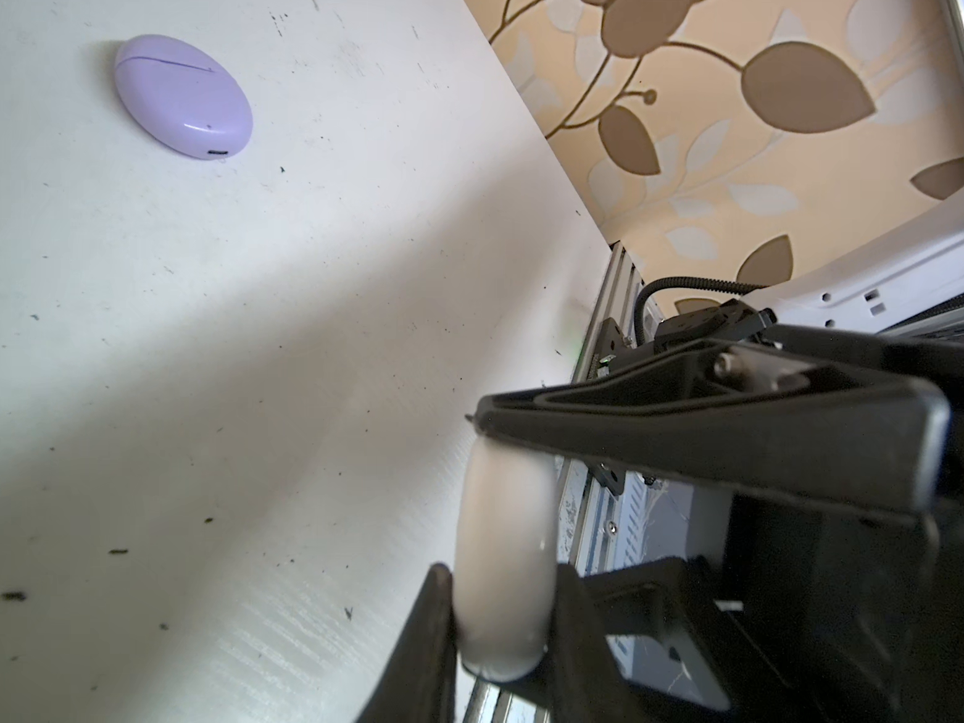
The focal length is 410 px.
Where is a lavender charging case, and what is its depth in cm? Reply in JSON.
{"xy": [181, 96], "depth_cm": 17.6}
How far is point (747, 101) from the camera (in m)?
0.521
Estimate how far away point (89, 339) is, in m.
0.142
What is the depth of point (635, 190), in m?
0.616
